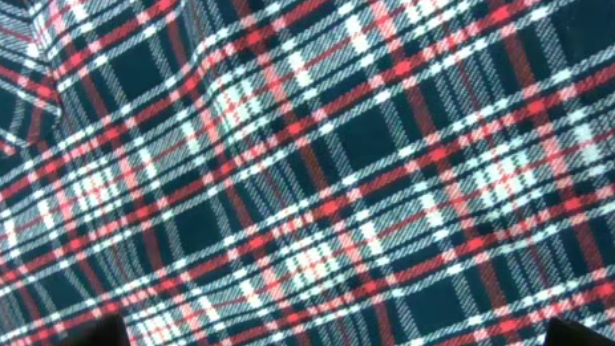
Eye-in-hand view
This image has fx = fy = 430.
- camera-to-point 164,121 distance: 19.8 cm
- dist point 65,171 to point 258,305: 11.4 cm
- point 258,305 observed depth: 19.8 cm
